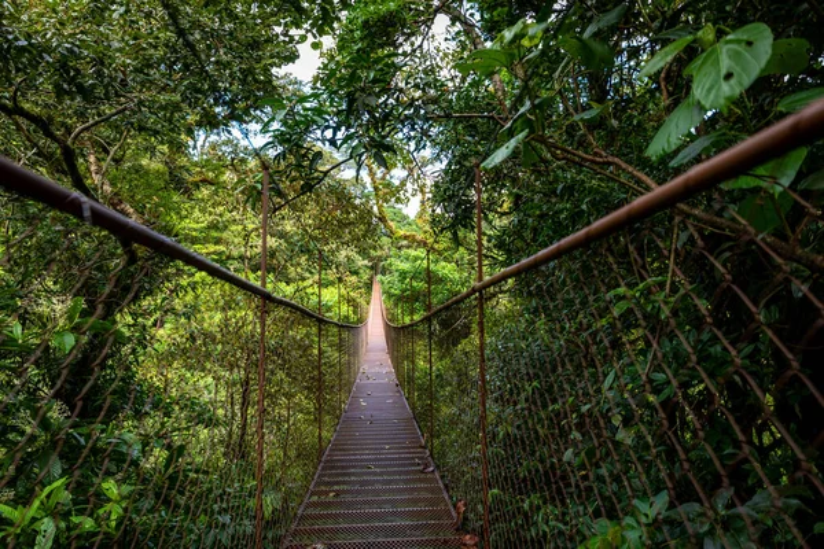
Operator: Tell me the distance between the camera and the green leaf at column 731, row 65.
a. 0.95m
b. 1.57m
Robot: a.
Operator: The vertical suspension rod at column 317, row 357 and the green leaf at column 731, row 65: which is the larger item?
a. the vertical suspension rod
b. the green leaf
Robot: a.
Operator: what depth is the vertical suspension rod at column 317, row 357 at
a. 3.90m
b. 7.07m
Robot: a.
